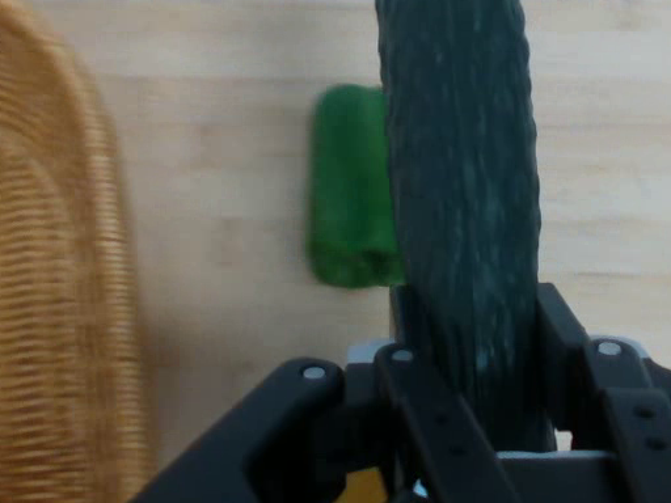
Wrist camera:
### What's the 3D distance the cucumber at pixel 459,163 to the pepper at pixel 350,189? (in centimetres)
13.1 centimeters

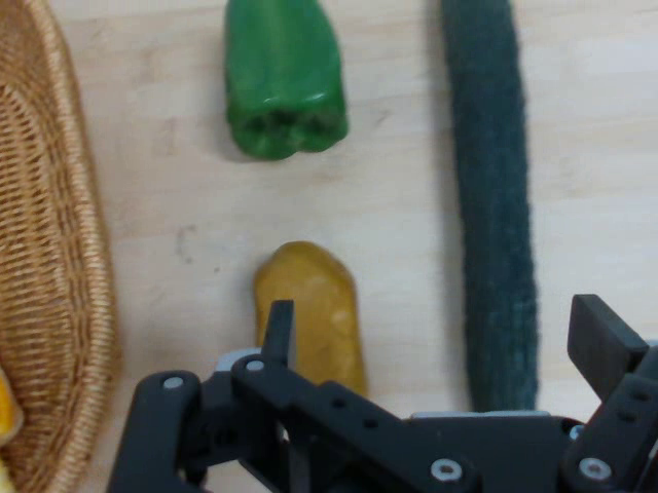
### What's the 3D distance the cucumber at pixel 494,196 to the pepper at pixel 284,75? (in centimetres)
11.9 centimeters

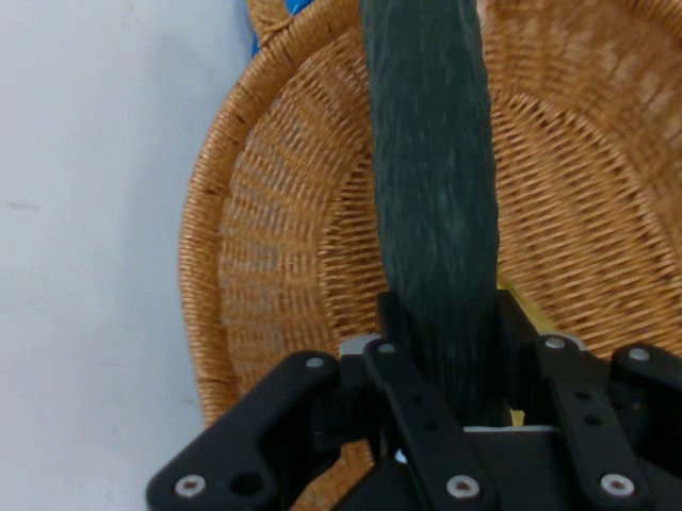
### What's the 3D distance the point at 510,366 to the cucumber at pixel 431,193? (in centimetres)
5.0 centimeters

